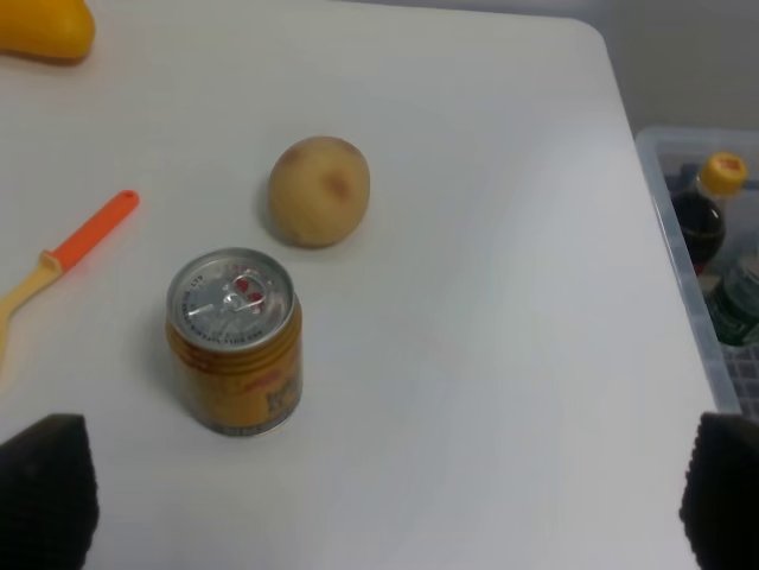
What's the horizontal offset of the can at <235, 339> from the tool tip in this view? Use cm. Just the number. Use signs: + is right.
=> -6.4
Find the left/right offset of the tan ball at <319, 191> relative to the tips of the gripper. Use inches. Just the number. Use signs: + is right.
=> -1.2
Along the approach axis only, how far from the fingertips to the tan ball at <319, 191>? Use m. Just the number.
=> 0.335
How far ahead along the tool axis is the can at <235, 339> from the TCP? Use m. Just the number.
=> 0.199
